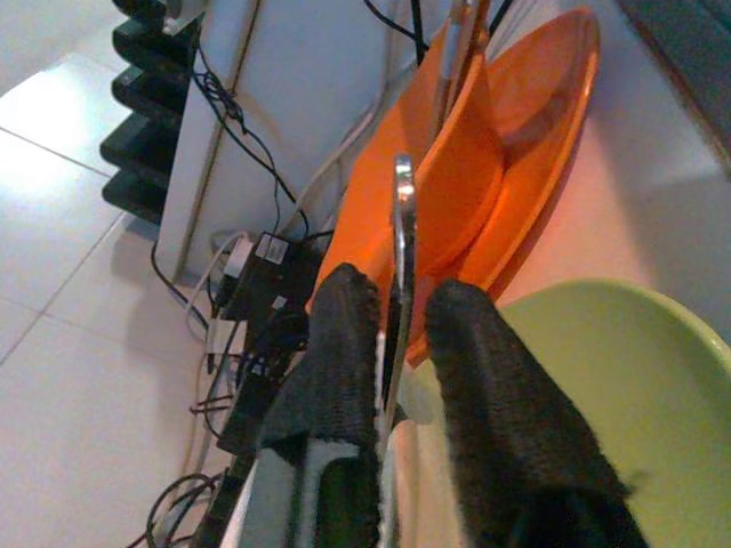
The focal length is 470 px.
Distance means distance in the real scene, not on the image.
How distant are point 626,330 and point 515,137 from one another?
151 mm

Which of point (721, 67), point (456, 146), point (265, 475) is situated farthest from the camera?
point (456, 146)

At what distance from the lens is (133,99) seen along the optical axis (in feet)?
1.82

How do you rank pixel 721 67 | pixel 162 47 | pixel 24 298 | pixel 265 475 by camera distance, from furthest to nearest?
pixel 24 298, pixel 162 47, pixel 721 67, pixel 265 475

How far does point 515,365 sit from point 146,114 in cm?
61.9

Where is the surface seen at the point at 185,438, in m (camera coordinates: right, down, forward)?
(-0.243, 0.216, 0.610)

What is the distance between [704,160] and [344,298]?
12.3 centimetres

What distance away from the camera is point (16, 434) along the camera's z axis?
1.788 feet

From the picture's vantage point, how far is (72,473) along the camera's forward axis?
544 millimetres

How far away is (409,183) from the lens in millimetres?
80

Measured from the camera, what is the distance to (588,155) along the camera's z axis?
0.617ft

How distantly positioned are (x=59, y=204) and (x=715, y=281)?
848mm

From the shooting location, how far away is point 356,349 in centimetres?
7.2

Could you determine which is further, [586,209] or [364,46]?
[364,46]

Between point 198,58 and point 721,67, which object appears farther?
point 198,58

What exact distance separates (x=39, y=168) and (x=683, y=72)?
883 mm

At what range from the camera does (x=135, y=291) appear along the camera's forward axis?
0.69m

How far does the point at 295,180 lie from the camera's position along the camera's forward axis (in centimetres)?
52.1

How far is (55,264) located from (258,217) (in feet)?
1.12

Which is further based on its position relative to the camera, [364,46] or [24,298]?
[24,298]

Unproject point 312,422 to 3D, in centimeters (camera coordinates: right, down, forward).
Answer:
(-0.7, 2.0, 6.1)

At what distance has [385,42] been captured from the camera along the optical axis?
0.39 meters

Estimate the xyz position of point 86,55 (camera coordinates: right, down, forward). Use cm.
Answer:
(-56.9, -45.1, 91.6)
